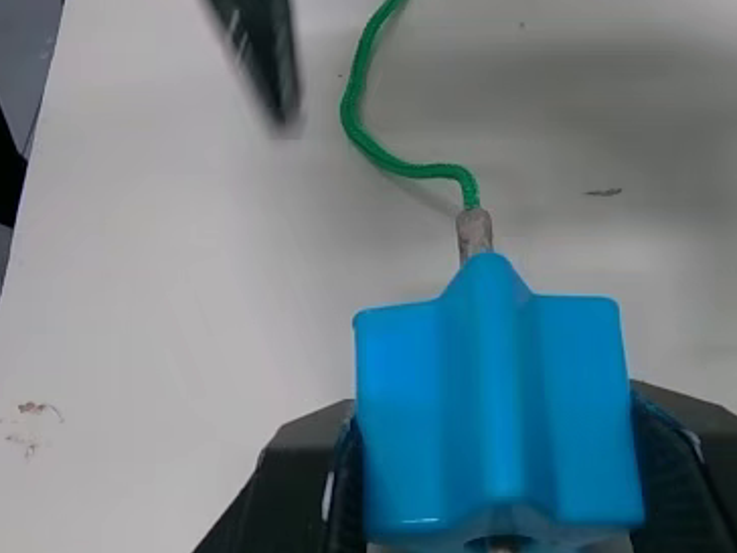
[request] How about the sky blue block, does it exceed 5.7 cm across? True or false?
[reply] False
